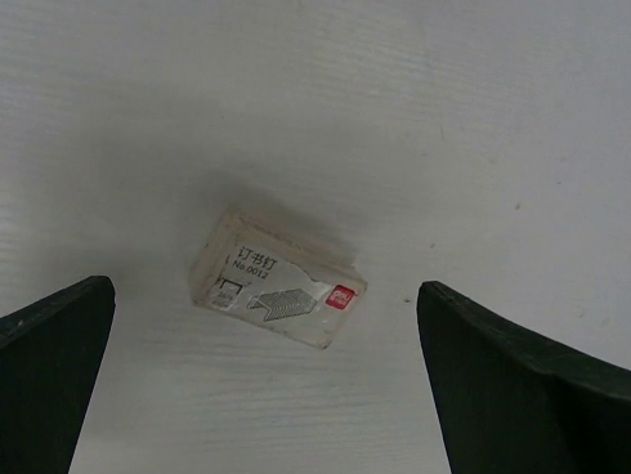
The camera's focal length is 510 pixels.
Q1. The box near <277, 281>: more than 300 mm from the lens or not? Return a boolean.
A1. False

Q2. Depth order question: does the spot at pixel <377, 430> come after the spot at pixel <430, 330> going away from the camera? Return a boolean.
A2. True

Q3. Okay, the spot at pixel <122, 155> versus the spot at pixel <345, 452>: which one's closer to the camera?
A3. The spot at pixel <122, 155>.

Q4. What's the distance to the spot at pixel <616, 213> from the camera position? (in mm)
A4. About 228 mm.

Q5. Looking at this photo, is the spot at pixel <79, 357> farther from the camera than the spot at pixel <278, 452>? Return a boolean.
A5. False

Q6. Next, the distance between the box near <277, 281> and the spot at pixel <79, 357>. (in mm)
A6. About 65 mm.

